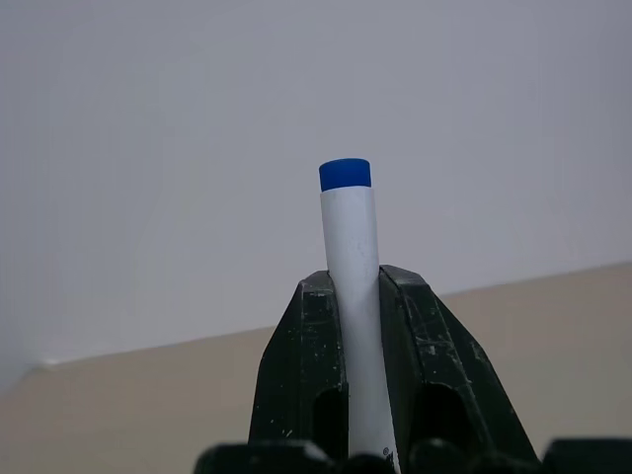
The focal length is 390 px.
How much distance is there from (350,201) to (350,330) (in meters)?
0.029

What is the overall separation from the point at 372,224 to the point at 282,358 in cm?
4.0

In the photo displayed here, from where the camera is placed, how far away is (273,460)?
0.051m

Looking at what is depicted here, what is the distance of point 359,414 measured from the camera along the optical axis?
0.285 feet

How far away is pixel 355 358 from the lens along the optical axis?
88mm

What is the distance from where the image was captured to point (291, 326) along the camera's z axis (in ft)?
0.232

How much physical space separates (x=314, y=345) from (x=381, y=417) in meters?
0.034

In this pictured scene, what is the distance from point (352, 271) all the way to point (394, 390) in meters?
0.027

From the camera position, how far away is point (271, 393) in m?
0.060

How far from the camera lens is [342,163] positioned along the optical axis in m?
0.090

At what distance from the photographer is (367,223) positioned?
90mm

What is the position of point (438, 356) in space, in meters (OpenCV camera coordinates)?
(0.020, 0.019, 0.062)

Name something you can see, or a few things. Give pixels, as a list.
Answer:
- pale wall (149, 149)

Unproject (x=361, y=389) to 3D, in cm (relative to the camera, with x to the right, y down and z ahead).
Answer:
(1.0, 3.4, 8.7)

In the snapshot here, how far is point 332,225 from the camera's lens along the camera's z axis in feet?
0.297
